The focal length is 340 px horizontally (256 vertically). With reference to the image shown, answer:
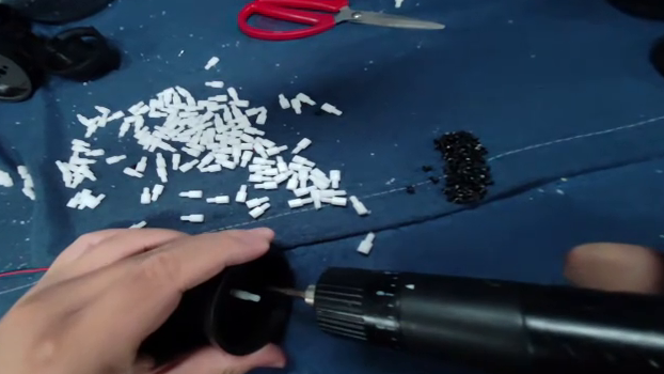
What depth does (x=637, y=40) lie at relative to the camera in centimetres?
24.7

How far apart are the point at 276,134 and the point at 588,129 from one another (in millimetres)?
170

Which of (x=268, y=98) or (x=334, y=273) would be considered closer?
(x=334, y=273)

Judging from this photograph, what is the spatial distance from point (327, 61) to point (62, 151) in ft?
0.685

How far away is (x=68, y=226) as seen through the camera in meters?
0.187

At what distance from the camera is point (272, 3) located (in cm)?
24.7

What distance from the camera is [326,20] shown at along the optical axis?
24.6 cm

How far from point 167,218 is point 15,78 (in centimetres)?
20.6

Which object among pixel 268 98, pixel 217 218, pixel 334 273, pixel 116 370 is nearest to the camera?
pixel 116 370

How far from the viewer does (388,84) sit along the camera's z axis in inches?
9.07

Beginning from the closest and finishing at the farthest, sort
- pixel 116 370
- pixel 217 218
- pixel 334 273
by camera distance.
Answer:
pixel 116 370, pixel 334 273, pixel 217 218

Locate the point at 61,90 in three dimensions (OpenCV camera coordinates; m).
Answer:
(-0.218, -0.104, 0.219)

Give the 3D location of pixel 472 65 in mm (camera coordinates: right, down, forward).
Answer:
(84, -103, 237)

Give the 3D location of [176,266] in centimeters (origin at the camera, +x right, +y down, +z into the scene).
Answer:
(-5.6, 3.9, 11.3)

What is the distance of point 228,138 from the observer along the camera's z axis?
21.0cm

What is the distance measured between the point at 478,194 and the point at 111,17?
0.344 meters

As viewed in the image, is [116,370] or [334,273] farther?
[334,273]

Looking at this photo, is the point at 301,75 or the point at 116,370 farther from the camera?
the point at 301,75

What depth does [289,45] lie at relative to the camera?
0.239 m

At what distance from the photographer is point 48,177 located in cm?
18.8

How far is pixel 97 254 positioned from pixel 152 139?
114mm

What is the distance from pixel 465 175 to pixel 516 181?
2.4 cm

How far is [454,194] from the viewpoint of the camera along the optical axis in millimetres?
204
